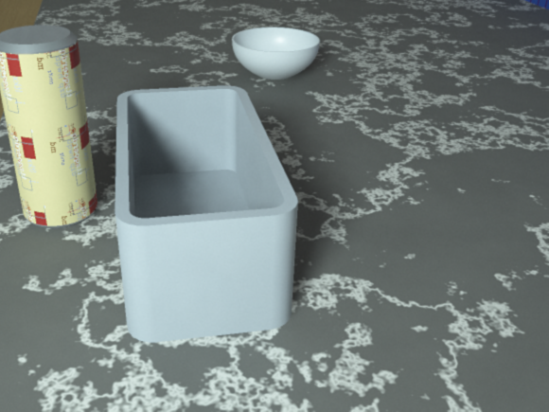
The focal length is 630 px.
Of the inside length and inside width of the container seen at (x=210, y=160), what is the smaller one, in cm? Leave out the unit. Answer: 8
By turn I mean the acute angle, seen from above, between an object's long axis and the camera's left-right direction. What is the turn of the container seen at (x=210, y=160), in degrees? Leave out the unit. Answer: 78
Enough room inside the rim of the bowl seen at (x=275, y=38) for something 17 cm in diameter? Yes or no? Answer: no
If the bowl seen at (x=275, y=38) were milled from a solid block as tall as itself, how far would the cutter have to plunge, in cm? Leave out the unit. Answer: 4
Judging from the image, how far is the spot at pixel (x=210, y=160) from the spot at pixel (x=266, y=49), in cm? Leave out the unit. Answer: 31
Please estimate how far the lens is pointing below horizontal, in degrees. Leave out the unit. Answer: 31
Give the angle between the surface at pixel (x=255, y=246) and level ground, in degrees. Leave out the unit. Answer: 90
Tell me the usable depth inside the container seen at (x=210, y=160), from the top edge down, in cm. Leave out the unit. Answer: 7
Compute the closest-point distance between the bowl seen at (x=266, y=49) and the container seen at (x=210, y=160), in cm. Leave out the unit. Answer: 21
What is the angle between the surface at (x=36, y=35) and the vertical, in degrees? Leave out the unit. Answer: 90
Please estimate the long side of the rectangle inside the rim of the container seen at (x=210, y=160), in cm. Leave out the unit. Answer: 18
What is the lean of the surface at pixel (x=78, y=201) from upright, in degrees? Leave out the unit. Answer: 0
